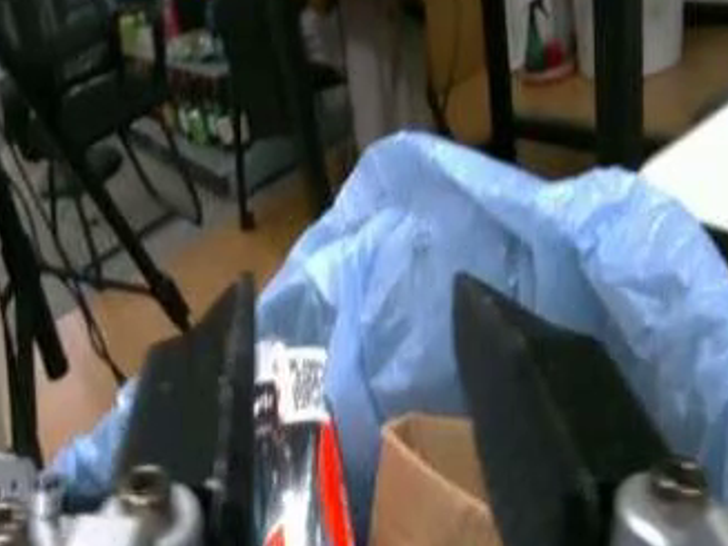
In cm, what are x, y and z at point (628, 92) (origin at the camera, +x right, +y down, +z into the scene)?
(37.9, -19.4, 110.4)

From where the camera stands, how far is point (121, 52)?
2723 millimetres

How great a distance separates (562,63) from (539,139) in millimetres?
622

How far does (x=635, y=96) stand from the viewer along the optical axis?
1.115 metres

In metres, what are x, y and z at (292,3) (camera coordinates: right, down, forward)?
(-0.175, -0.484, 1.757)

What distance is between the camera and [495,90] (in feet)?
7.469

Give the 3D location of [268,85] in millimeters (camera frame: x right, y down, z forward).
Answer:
(-253, -364, 1891)

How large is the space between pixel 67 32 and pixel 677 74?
2.173 m

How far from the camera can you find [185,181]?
261.6cm

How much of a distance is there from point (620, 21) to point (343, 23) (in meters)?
0.878

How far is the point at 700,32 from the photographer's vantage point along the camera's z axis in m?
2.800

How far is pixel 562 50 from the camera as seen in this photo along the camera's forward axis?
286.8cm

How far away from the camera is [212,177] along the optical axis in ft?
8.983

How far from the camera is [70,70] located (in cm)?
270.8

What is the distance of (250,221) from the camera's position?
2419 millimetres
